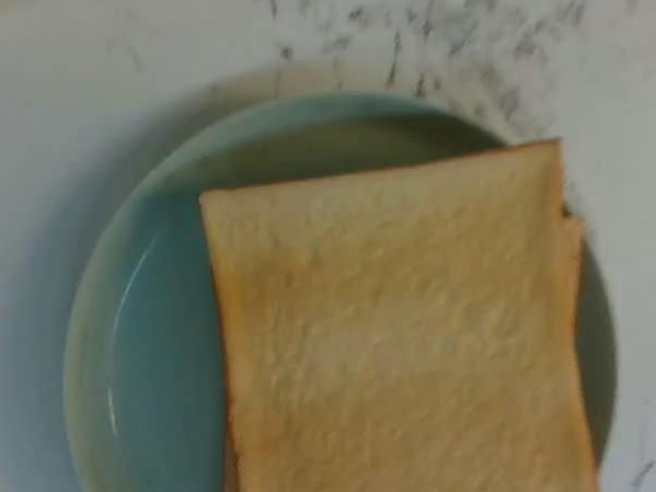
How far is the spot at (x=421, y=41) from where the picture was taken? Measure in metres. 0.358
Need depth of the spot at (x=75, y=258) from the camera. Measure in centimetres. 34.9
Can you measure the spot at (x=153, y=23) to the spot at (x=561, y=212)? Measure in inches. 6.2
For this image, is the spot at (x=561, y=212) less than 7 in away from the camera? No.
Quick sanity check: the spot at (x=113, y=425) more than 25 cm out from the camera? Yes.
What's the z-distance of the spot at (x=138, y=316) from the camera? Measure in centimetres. 34.6
